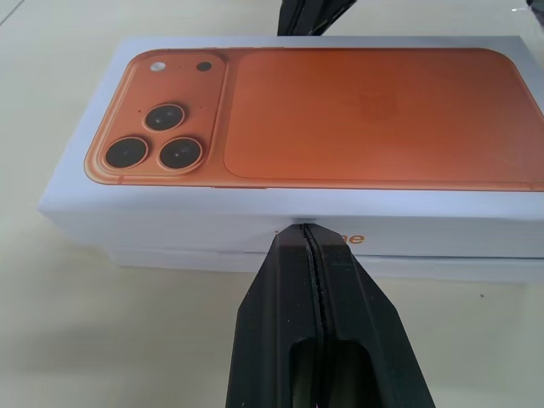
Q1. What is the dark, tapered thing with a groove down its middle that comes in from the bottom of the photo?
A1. It is one of the gripper's fingers.

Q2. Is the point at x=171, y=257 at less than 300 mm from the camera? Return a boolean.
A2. true

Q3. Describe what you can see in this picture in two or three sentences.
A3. A white retail phone box lies flat on a pale, glossy surface, with a picture of an orange phone with three camera lenses on its top. A black gripper finger reaches in from the bottom edge and covers part of the box's side, where some orange lettering shows. The tip of another dark finger is visible at the top edge.

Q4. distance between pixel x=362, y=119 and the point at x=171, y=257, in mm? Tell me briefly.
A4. It comes to 85 mm.

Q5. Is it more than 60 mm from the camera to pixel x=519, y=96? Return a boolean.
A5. true

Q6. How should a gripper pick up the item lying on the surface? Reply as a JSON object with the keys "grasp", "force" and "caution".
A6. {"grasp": "close the fingers on the two long sides, near the middle", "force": "gentle but firm", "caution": "hold the lower part as well as the lid so they don't come apart, and avoid denting the cardboard"}

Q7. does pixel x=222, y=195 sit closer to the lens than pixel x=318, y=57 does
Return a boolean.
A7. true

